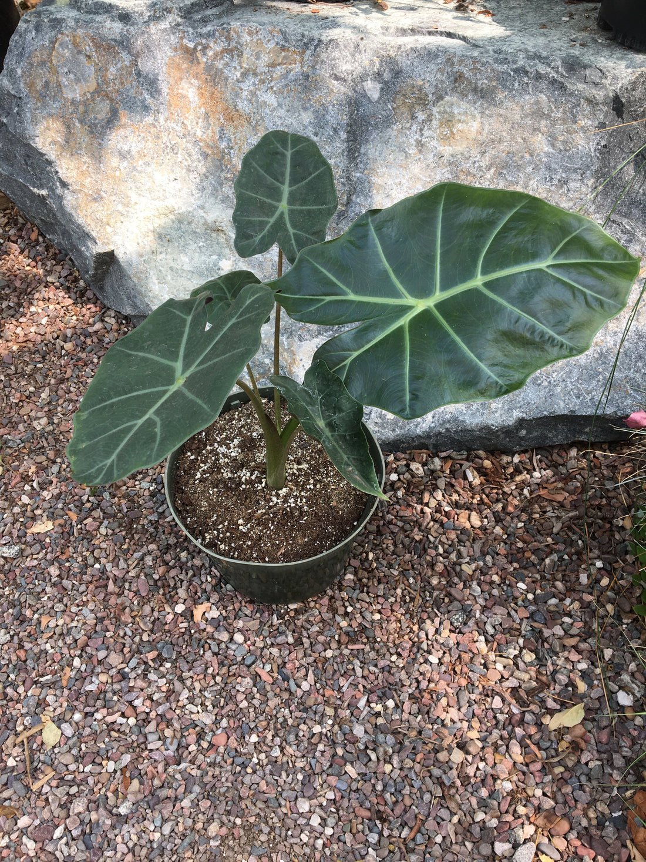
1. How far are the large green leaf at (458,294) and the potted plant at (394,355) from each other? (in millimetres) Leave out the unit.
80
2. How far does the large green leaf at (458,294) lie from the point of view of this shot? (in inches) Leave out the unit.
31.0
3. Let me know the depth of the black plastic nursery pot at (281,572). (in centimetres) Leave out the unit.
105.2
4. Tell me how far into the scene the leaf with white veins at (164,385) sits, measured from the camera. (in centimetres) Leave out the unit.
82.1
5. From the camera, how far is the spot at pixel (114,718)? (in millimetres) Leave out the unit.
1070
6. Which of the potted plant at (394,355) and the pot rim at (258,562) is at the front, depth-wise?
potted plant
